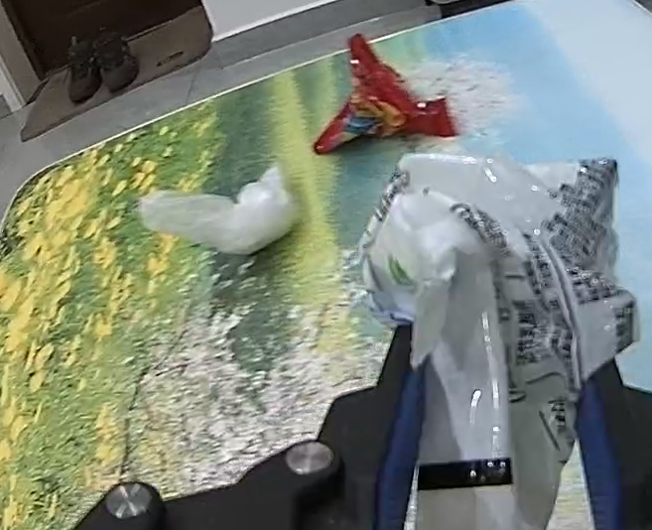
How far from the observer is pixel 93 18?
2.20 m

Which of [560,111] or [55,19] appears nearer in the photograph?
[560,111]

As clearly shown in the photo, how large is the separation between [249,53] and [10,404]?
60.22 inches

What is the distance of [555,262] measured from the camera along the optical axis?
4.02 inches

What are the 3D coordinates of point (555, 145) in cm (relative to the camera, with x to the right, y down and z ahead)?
(13.1, -6.9, 32.9)

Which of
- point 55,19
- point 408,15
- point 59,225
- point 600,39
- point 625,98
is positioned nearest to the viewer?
point 625,98

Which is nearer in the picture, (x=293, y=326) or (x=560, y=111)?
(x=293, y=326)

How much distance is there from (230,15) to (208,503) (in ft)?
5.73

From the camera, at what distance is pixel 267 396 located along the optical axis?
11.12 inches

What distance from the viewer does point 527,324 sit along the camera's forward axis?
9.8cm

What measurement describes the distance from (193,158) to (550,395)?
15.57 inches

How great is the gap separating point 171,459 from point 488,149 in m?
0.25

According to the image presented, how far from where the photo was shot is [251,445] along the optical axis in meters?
0.27

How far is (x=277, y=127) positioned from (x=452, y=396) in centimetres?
37.1

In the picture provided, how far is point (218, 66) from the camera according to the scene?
1755 millimetres

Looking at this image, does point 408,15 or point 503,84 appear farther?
point 408,15

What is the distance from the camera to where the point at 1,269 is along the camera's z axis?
1.489 feet

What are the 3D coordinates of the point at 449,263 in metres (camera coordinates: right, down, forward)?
(0.020, 0.000, 0.098)

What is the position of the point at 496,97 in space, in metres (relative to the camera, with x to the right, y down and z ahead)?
(0.110, -0.110, 0.378)

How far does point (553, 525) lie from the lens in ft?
0.64

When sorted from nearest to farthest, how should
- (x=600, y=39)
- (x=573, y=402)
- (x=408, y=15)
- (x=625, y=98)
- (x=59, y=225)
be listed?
(x=573, y=402) → (x=625, y=98) → (x=600, y=39) → (x=59, y=225) → (x=408, y=15)

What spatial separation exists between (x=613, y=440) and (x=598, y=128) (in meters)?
0.29

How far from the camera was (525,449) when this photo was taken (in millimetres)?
99
